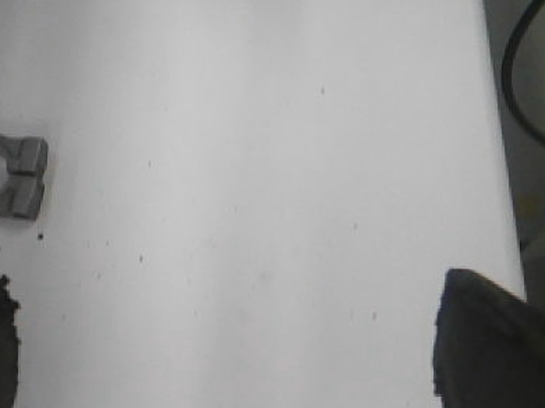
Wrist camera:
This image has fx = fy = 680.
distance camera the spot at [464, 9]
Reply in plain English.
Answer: Somewhere near 364 mm.
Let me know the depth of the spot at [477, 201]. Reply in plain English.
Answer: Around 324 mm.
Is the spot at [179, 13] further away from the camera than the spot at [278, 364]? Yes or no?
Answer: Yes
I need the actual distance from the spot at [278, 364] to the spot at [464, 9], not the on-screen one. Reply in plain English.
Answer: Somewhere around 208 mm.
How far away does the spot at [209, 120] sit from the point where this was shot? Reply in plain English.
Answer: Somewhere near 336 mm.
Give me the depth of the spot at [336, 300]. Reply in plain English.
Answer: I'd estimate 306 mm.
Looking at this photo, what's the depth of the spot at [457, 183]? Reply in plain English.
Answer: Somewhere near 327 mm.
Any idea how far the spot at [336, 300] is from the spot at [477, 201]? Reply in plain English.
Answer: Straight line: 81 mm.
